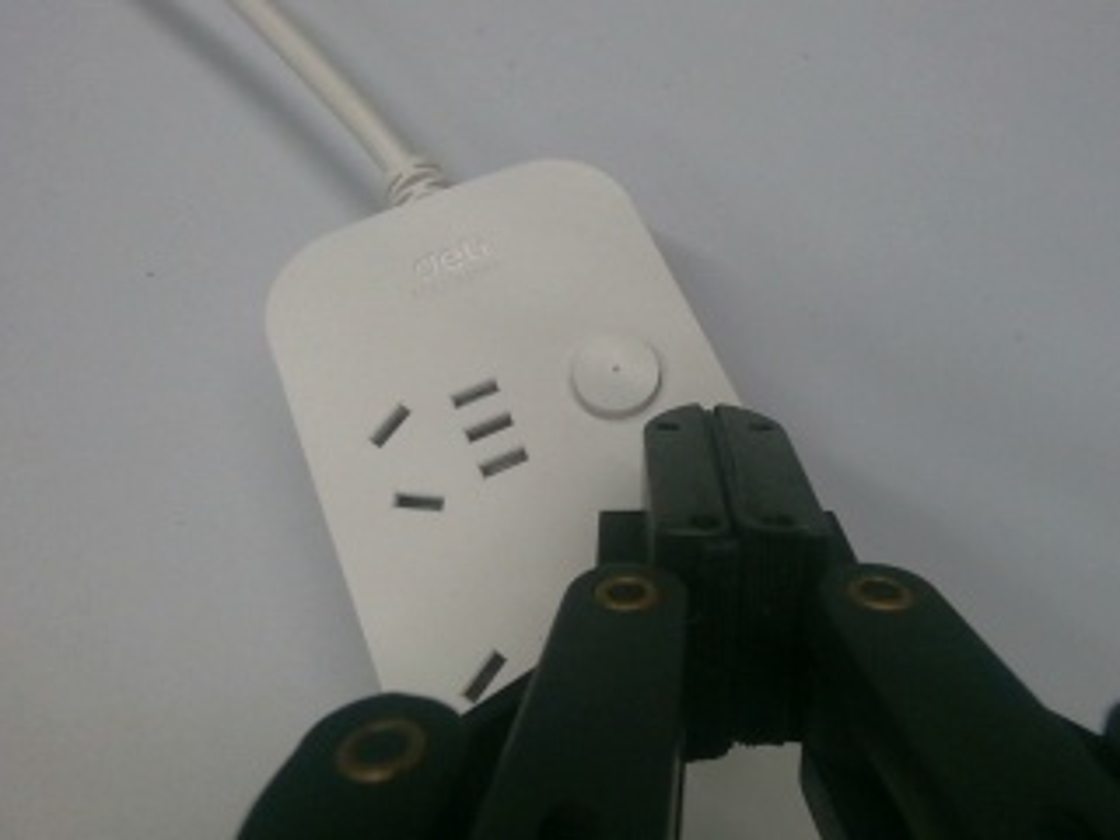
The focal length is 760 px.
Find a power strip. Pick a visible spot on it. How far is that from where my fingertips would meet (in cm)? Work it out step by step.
Where the fingertips would meet: at (685, 464), depth ≈ 11.2 cm
Power strip: at (488, 341), depth ≈ 12.7 cm
Forward = object depth - fingertip depth = 12.7 - 11.2 = 1.5 cm
Right of the fingertips ≈ -3.2 cm
Down from the fingertips ≈ -2.0 cm
Straight-line distance = √(forward² + right² + down²) = √(1.5² + (-3.2)² + (-2.0)²) = 4.1 cm
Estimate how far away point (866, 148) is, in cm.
18.0
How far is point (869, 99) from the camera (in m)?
0.185
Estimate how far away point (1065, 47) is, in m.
0.192
